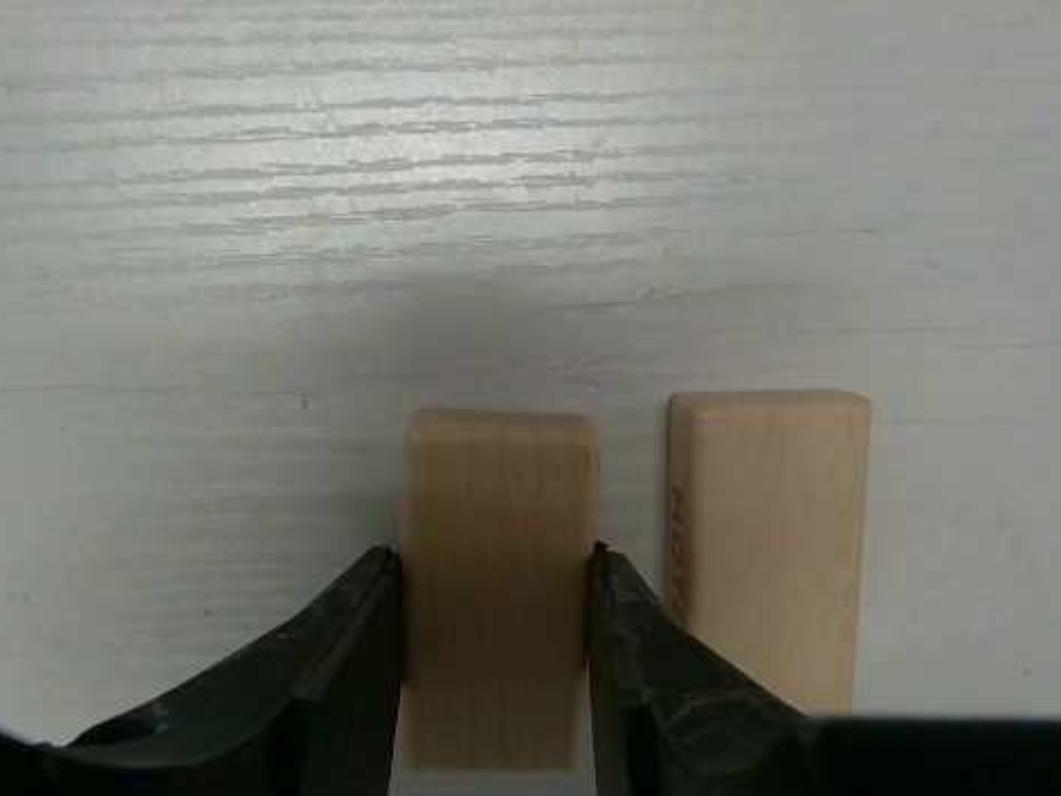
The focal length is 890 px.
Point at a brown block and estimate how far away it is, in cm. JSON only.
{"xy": [497, 509], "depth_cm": 13.6}
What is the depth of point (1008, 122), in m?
0.146
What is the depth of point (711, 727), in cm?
7.4
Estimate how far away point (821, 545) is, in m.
0.144
